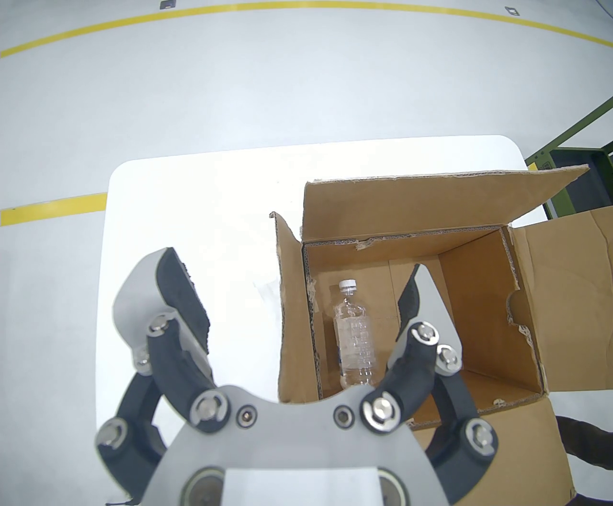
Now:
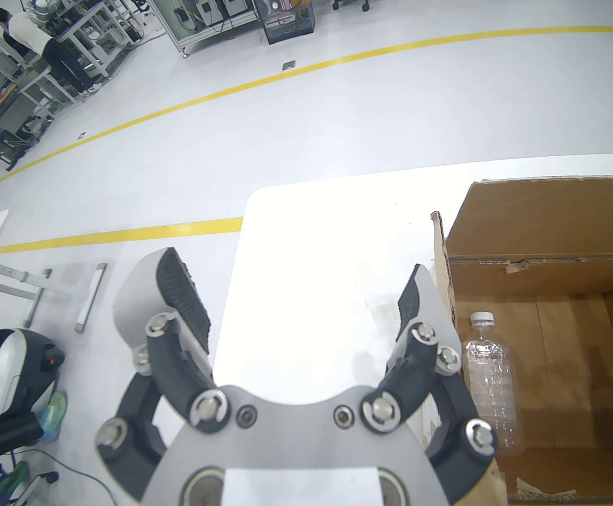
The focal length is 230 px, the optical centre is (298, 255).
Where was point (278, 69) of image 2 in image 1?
[156, 6]
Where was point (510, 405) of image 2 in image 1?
[371, 351]
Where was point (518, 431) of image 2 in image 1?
[376, 371]
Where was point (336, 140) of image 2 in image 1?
[228, 101]
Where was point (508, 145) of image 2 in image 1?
[385, 120]
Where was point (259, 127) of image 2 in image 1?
[132, 77]
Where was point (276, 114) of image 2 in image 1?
[153, 62]
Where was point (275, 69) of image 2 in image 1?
[151, 6]
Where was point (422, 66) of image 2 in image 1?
[314, 29]
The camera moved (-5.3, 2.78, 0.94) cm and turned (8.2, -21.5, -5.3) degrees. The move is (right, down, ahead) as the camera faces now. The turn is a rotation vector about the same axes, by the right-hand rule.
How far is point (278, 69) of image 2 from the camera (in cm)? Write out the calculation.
In image 1: (156, 6)
Lens distortion: too large to triangulate
Depth by eye ≈ 195.7 cm
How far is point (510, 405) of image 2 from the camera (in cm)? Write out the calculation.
In image 1: (371, 351)
Lens distortion: too large to triangulate
Depth by eye ≈ 27.5 cm
